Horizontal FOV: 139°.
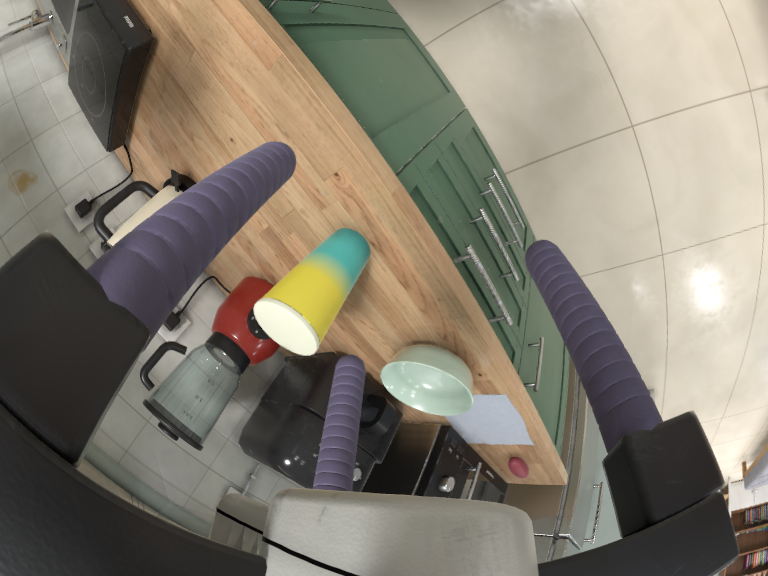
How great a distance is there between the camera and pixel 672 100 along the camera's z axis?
641mm

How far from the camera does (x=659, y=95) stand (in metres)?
0.660

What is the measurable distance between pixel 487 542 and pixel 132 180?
98.0cm

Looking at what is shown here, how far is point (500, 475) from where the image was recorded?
0.923m

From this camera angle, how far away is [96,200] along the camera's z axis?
0.554 meters

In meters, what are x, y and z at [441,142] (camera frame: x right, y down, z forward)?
(0.132, -0.333, 0.665)

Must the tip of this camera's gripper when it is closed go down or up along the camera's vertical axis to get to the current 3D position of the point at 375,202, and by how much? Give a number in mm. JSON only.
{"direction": "up", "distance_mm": 105}

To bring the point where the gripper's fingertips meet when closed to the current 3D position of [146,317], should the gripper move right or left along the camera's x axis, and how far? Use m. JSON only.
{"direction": "left", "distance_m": 0.040}

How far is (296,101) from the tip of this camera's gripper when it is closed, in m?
0.332

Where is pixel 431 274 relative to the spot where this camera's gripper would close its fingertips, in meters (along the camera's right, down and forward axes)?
(0.066, -0.010, 0.317)

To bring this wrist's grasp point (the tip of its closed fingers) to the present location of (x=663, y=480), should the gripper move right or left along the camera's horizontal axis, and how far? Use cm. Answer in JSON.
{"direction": "right", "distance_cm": 5.6}

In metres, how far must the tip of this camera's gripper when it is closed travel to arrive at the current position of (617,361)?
0.098

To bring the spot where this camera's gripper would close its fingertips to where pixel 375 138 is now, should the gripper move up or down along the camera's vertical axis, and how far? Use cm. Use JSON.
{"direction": "up", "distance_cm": 23.2}

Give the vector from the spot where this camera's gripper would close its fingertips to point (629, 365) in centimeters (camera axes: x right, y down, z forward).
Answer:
(6.2, 3.0, -7.5)

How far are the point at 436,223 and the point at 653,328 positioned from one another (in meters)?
1.552

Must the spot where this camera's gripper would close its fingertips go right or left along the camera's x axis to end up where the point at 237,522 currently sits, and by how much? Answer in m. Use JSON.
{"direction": "left", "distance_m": 0.031}

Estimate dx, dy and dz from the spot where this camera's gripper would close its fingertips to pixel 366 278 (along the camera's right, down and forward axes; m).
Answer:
(-0.032, -0.006, 0.380)

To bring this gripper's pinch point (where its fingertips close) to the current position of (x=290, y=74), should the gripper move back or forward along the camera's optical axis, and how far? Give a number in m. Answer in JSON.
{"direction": "forward", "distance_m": 0.183}

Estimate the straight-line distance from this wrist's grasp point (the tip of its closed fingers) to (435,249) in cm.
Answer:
31.7

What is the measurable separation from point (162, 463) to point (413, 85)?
1115 millimetres
